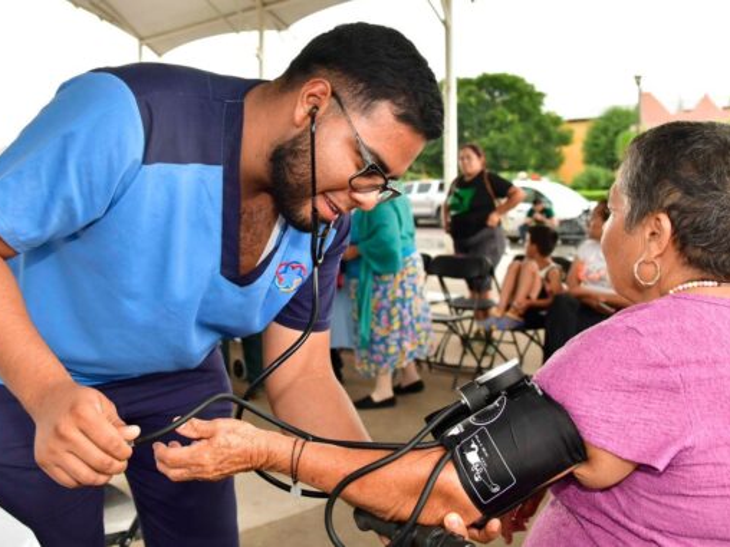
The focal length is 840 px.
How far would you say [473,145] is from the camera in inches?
231

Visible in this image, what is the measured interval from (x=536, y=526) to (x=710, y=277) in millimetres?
489

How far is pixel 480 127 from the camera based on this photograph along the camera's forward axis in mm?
34850

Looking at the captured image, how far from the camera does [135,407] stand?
144cm

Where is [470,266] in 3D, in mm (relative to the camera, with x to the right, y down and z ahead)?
(672, -46, 5309)

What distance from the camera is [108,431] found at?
905 mm

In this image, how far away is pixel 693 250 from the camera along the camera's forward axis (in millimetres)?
1111

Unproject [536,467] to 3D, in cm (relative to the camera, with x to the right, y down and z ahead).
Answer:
(21, 24, 101)

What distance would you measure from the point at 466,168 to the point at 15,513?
484 centimetres

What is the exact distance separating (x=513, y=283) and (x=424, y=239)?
28.7 ft

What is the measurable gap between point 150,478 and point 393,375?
3.60 metres

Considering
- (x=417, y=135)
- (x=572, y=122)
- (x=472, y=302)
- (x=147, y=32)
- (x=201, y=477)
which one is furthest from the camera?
(x=572, y=122)

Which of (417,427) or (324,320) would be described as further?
(417,427)

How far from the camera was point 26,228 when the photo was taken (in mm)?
1086

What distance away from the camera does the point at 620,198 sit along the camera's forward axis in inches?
46.4

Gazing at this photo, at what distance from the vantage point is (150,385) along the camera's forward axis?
1449 mm

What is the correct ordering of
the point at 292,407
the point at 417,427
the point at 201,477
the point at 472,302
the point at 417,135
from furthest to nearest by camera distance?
the point at 472,302 → the point at 417,427 → the point at 292,407 → the point at 417,135 → the point at 201,477

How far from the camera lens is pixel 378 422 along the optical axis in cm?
427

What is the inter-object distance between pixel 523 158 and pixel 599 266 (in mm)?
29731

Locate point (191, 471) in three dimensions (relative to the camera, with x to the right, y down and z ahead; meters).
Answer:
(-0.21, 0.24, 1.03)

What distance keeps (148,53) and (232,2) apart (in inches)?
136

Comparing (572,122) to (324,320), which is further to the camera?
(572,122)
